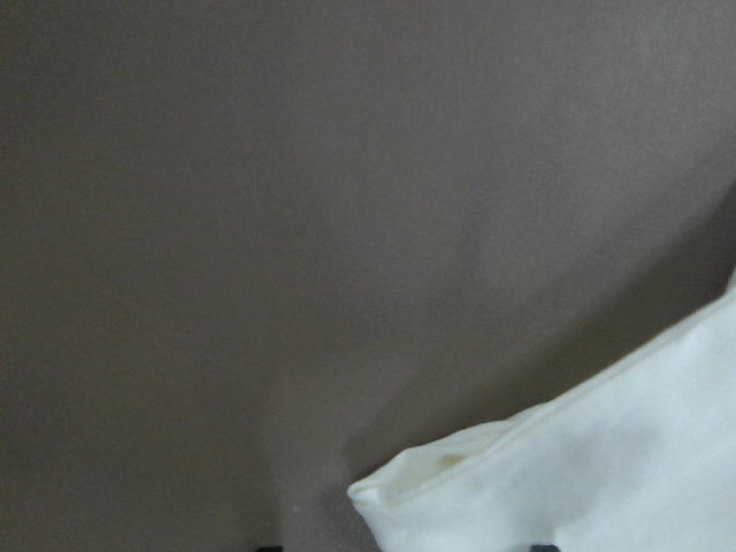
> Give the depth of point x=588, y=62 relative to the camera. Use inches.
Point x=588, y=62 is at a depth of 6.4 in.
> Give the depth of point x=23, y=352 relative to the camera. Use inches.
Point x=23, y=352 is at a depth of 5.8 in.
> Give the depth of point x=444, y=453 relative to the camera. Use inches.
Point x=444, y=453 is at a depth of 6.4 in.
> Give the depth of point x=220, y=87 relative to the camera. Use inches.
Point x=220, y=87 is at a depth of 6.0 in.
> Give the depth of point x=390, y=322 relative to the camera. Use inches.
Point x=390, y=322 is at a depth of 6.3 in.
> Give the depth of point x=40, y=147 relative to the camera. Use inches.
Point x=40, y=147 is at a depth of 5.8 in.
